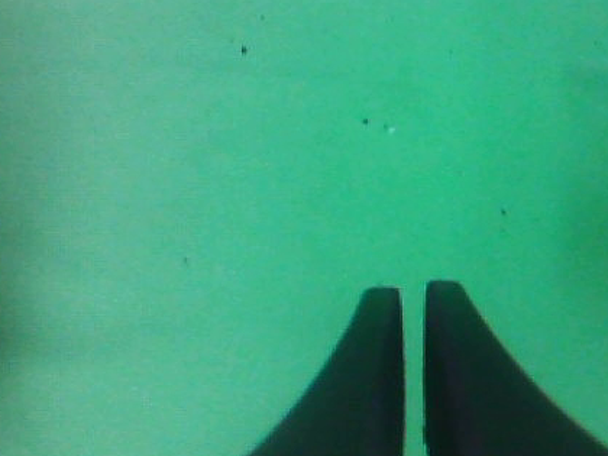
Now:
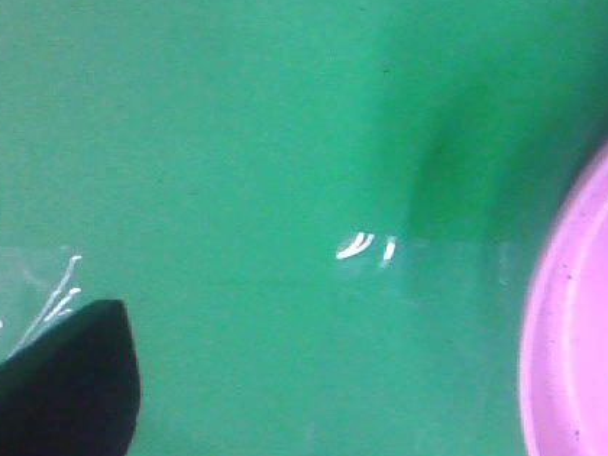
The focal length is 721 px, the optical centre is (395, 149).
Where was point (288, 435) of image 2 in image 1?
out of view
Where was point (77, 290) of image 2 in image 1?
out of view
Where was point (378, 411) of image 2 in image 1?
out of view
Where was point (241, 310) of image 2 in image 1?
out of view
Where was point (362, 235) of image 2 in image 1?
out of view
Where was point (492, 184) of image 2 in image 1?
out of view
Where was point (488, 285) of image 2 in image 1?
out of view
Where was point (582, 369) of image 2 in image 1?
out of view
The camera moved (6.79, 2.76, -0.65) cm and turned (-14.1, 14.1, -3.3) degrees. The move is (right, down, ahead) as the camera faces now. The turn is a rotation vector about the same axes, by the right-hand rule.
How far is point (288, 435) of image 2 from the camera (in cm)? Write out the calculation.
Match in image 1: out of view, so can't triangulate
Estimated depth: about 25.2 cm
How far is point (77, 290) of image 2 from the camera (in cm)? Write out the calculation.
Match in image 1: out of view, so can't triangulate
Estimated depth: about 24.6 cm
